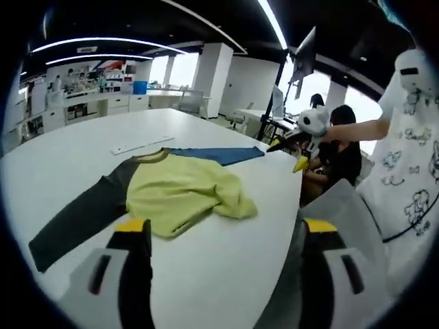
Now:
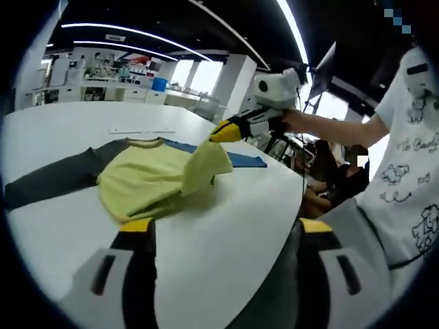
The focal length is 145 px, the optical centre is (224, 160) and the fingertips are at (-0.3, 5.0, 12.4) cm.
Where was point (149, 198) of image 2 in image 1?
[184, 211]
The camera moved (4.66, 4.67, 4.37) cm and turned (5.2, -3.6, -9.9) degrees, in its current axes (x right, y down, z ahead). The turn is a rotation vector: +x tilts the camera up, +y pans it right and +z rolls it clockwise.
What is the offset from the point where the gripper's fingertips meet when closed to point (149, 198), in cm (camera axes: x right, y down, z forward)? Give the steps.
Same point in image 1: (184, 211)
Lens distortion: too large to triangulate
Estimated depth ≈ 23.1 cm
Right of the camera ≈ -13.6 cm
Down from the camera ≈ 6.8 cm
Offset = (right, down, depth) − fingertips = (-13.6, 6.8, 23.1) − (-0.3, 5.0, 12.4) = (-13.3, 1.8, 10.7) cm
Would the fingertips close on that exact spot? no
